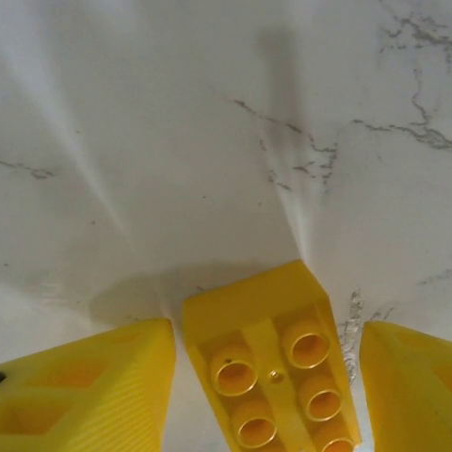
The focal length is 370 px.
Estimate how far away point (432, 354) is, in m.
0.072
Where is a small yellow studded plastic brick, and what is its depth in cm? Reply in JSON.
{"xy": [256, 320], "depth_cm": 7.6}
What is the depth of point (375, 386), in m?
0.082
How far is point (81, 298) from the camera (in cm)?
8.6
